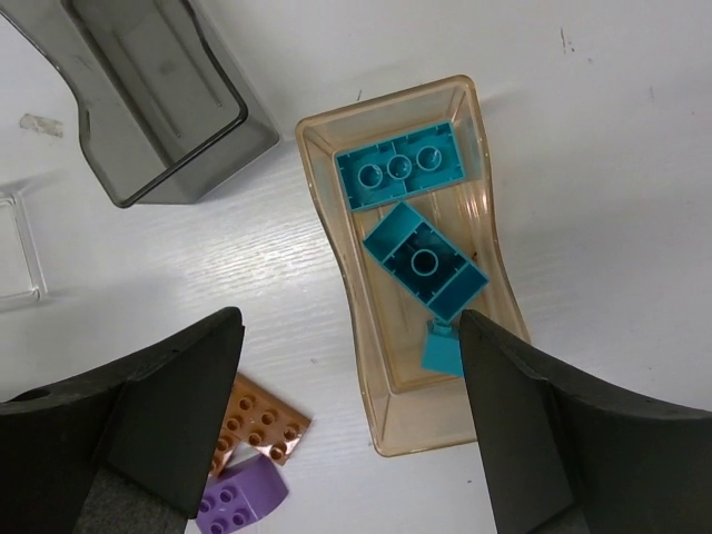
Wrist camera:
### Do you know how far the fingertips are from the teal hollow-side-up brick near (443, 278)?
around 8.7cm

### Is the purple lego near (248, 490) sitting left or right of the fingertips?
left

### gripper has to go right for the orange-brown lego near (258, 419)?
no

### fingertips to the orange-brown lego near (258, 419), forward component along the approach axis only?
around 1.6cm

